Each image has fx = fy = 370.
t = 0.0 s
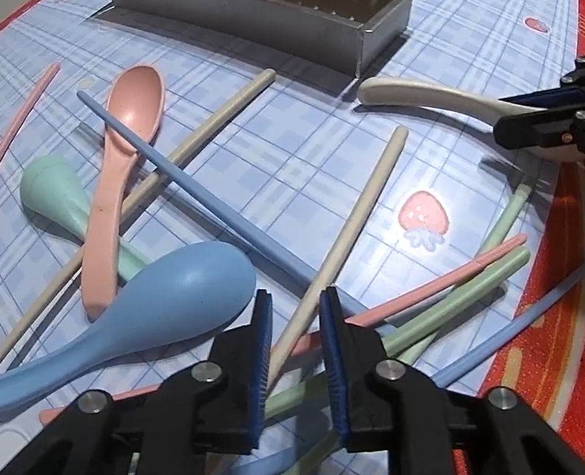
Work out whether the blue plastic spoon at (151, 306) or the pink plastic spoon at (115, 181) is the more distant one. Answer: The pink plastic spoon
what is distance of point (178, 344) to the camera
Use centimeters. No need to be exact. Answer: Around 14 centimetres
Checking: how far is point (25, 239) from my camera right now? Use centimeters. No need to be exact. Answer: Around 17 centimetres
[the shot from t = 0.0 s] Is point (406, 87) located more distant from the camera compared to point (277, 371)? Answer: Yes
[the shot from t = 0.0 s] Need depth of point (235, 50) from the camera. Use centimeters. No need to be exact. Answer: Around 23 centimetres
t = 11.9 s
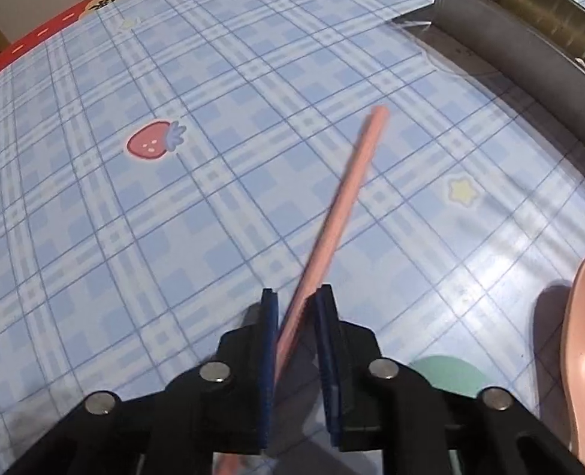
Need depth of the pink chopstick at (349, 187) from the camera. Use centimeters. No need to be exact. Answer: Around 15 centimetres
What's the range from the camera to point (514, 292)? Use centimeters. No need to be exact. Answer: Around 13 centimetres
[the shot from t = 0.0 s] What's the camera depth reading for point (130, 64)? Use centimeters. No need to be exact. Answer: Around 23 centimetres
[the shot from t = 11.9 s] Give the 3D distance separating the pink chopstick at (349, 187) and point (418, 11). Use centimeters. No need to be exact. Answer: Around 16 centimetres
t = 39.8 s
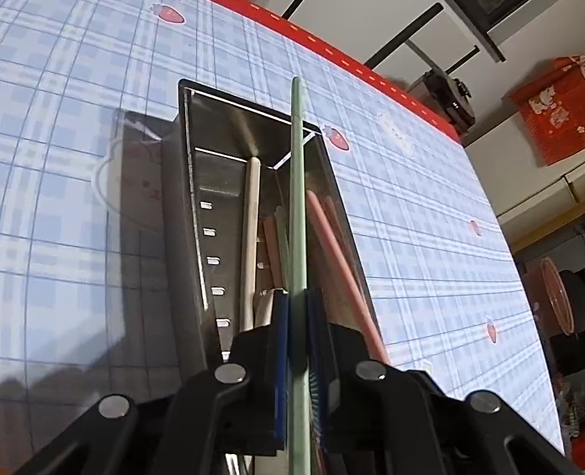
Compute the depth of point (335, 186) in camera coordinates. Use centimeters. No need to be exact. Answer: Around 21 centimetres
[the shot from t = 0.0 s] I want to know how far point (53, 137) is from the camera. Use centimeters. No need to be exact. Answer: Around 20 centimetres
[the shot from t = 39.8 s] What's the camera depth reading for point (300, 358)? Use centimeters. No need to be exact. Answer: Around 11 centimetres
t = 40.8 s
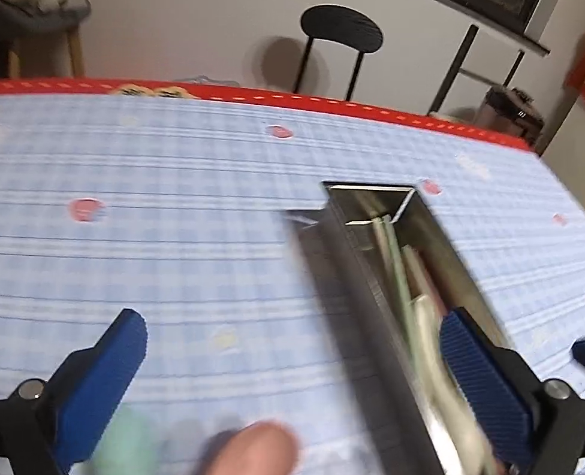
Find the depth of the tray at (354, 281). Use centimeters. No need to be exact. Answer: Around 25 centimetres
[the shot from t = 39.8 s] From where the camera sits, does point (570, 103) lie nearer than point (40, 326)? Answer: No
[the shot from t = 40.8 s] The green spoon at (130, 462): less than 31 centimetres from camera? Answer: Yes
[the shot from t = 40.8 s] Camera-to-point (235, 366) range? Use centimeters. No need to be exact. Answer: Around 21 centimetres
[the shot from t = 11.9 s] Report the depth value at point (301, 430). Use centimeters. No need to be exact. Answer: Around 11 centimetres
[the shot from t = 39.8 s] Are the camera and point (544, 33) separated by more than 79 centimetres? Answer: Yes
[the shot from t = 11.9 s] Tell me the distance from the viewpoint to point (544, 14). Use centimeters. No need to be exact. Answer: Around 18 centimetres
